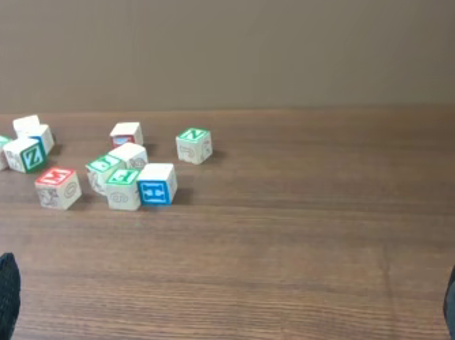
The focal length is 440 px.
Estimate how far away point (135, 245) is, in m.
0.389
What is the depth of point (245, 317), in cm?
31.1
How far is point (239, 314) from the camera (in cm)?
31.4
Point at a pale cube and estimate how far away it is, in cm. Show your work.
Location: (108, 163)
Endpoints: (91, 185), (113, 157)
Size in the image = √((113 − 91)² + (185 − 157)²) = 36 px
True size ≈ 3.6 cm
Depth = focal length × true size ÷ size in the image = 440 × 3.6 ÷ 36 = 44.0 cm
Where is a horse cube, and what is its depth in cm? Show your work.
Location: (196, 138)
Endpoints: (177, 146), (211, 146)
Size in the image = 211 − 177 = 34 px
True size ≈ 3.9 cm
Depth = focal length × true size ÷ size in the image = 440 × 3.9 ÷ 34 = 50.5 cm
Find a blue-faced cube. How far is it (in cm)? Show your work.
Location: (157, 181)
Endpoints: (157, 163), (157, 204)
Size in the image = 204 − 163 = 41 px
True size ≈ 4.0 cm
Depth = focal length × true size ÷ size in the image = 440 × 4.0 ÷ 41 = 42.9 cm
